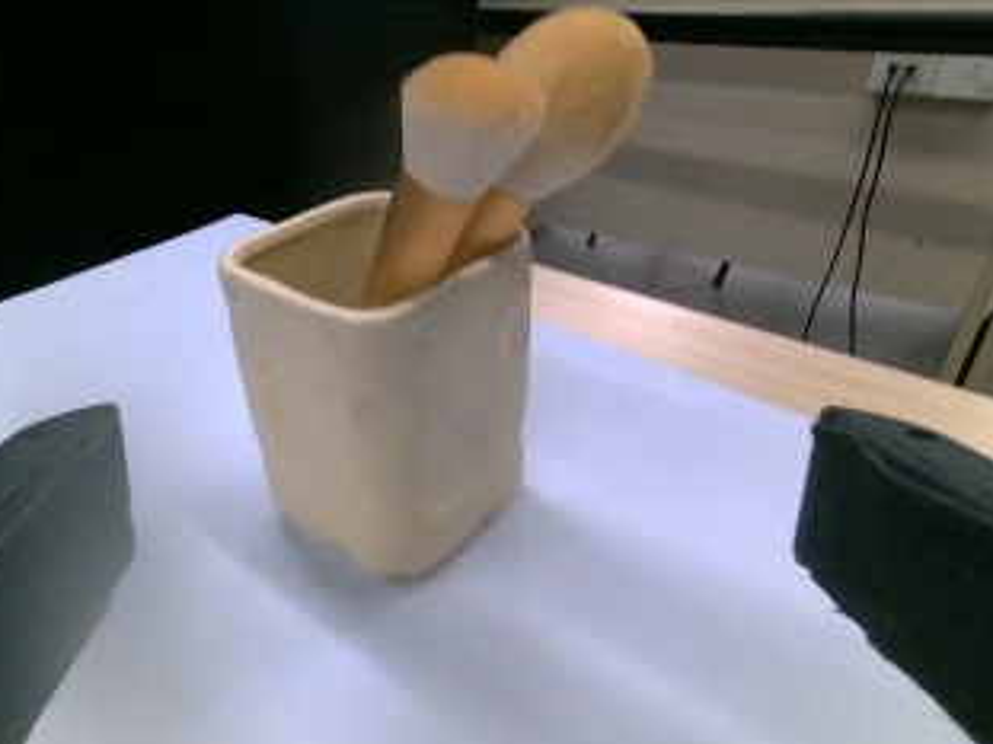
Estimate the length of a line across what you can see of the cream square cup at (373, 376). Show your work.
True span: about 13.7 cm
Edge pixels: (373, 193), (373, 573)
Span in the image = 573 - 193 = 380 px
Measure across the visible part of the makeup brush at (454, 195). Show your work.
True span: about 5.7 cm
Edge pixels: (439, 277), (481, 54)
Span in the image = sqrt((481 - 439)^2 + (277 - 54)^2) = 227 px
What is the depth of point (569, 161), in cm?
18.8
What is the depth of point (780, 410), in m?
0.308
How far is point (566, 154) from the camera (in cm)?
18.6
